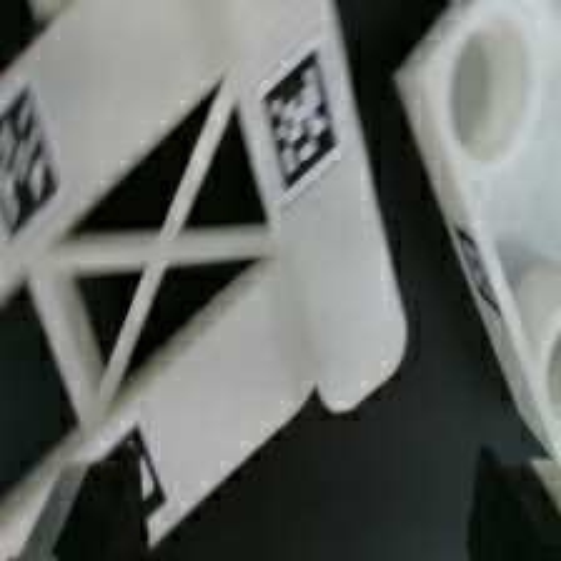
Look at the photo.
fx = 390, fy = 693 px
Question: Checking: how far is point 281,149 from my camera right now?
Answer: approx. 13.8 centimeters

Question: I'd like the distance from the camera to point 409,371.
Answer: approx. 17.0 centimeters

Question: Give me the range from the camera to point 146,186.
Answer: approx. 15.9 centimeters

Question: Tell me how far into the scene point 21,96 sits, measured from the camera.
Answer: approx. 12.8 centimeters

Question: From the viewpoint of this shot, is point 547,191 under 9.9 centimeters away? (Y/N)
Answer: N

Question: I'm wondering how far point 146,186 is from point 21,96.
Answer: approx. 4.5 centimeters

